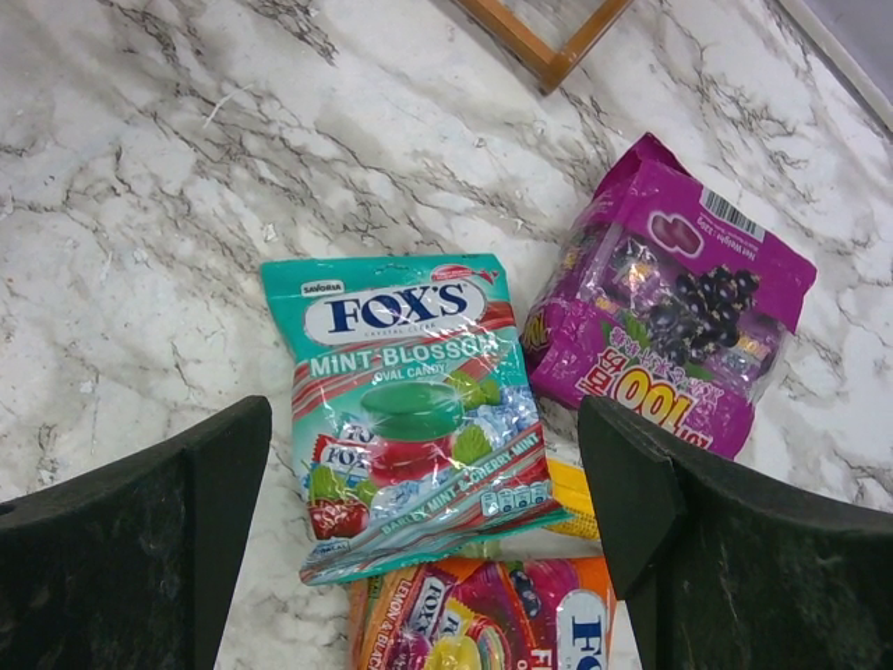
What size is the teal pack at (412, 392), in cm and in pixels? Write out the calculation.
Real span ~ 16.1 cm
Edge pixels: (395, 258), (435, 559)
Span in pixels = sqrt((435 - 395)**2 + (559 - 258)**2) = 304 px
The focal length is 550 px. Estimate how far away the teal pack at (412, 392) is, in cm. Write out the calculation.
Distance from the camera = focal length * real span / span in pixels = 550 * 16.1 / 304 = 29.1 cm
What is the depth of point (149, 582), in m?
0.086
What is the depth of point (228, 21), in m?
0.327
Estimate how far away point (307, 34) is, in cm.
33.8
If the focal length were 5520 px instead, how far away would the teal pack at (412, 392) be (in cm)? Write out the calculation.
Distance from the camera = focal length * real span / span in pixels = 5520 * 16.1 / 304 = 292.3 cm
